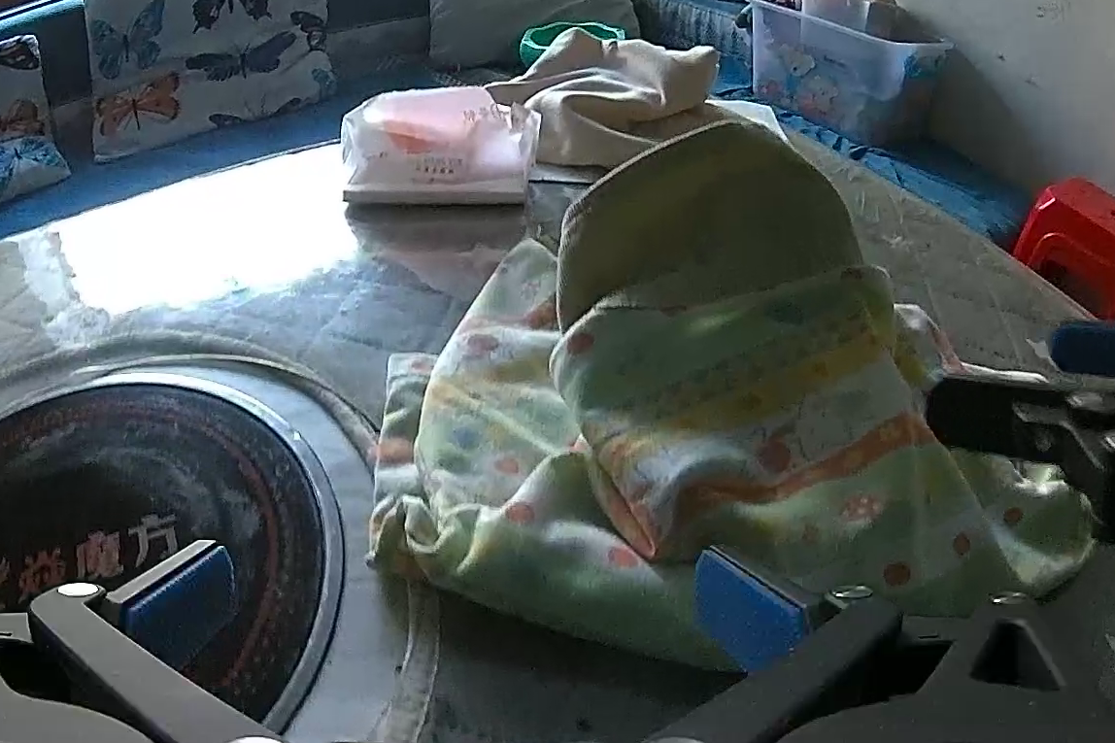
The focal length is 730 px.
Given the location of the plastic bin near column 841, row 67, what camera-frame translation (left/right, up/down, forward/back) would bring the round black cooktop near column 73, row 548 to it?
A) 0.974 meters right; 0.741 meters down; 1.066 meters forward
B) 0.974 meters right; 0.741 meters up; 1.066 meters forward
C) 0.974 meters left; 0.741 meters up; 1.066 meters forward
D) 0.974 meters left; 0.741 meters down; 1.066 meters forward
B) 0.974 meters right; 0.741 meters up; 1.066 meters forward
Please state how far the plastic bin near column 841, row 67 has to travel left/right, up/down and forward/back, in directions relative to the camera, to get to the plain green hood near column 714, row 218.
A) 0.718 meters right; 0.610 meters down; 1.067 meters back
B) 0.718 meters left; 0.610 meters up; 1.067 meters back
C) 0.718 meters left; 0.610 meters down; 1.067 meters back
D) 0.718 meters right; 0.610 meters up; 1.067 meters back
C) 0.718 meters left; 0.610 meters down; 1.067 meters back
Which side of the bagged pink package near column 438, row 151 is the plastic bin near column 841, row 67 on in the image, left or right?
A) left
B) right
B) right
Would a robot that picked up the bagged pink package near column 438, row 151 and carried it to the plain green hood near column 714, row 218 need to move it farther from the camera or closer to the camera?
A) closer
B) farther
A) closer
If the gripper fingers can only open to 0.1 meters, is the bagged pink package near column 438, row 151 too wide to fit between them?
A) Yes
B) No
B) No
In the wrist camera image, which vertical direction is the round black cooktop near column 73, row 548 from the bagged pink package near column 438, row 151? Select down or up.
A) down
B) up
A) down
